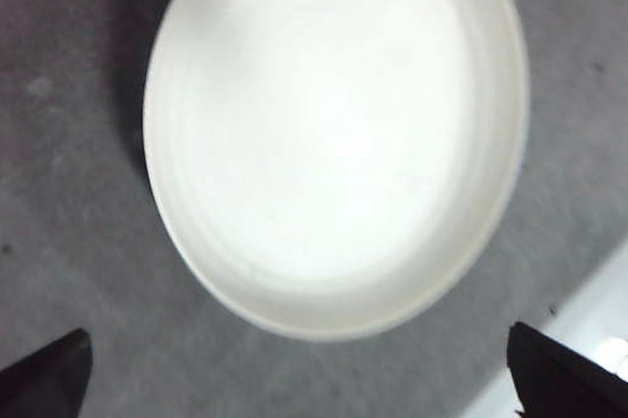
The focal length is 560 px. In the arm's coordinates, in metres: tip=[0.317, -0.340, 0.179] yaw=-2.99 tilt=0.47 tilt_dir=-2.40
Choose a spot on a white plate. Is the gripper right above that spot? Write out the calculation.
White plate: at (336, 119)
Going straight down, the gripper lands at: (186, 248)
Error right in the image ≈ 0.079 m
Error up in the image ≈ 0.057 m
Image right, in the arm's axes = (cos(yaw), sin(yaw)) = (cos(-2.99), sin(-2.99)) = (-0.989, -0.151)
Image up, in the arm's axes = (-sin(yaw), cos(yaw)) = (0.151, -0.989)
Move = error right × image right + error up × image up = 0.079 × (-0.989, -0.151) + 0.057 × (0.151, -0.989) = (-0.070, -0.068) m
Goal = tip + move = (0.317, -0.340) + (-0.070, -0.068) = (0.247, -0.408) m
Length of the move = √((-0.070)² + (-0.068)²) = 0.098 m
Lined up (within 0.02 m)? 0.098 ≥ 0.02, so no
